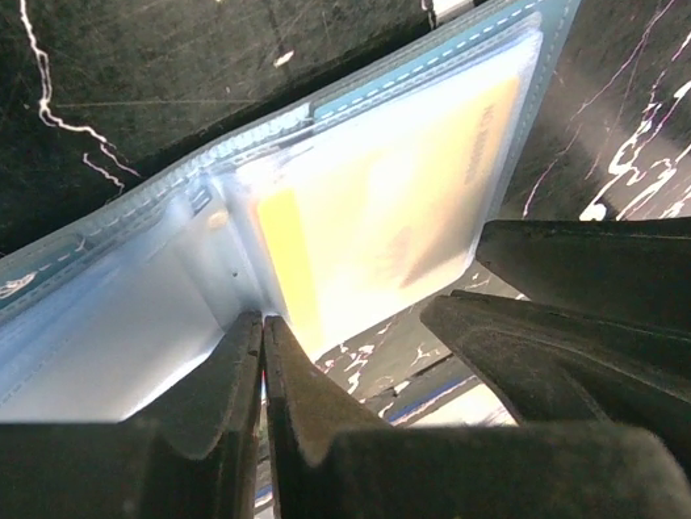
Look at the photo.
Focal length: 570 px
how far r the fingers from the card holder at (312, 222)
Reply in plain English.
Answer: 4.1 cm.
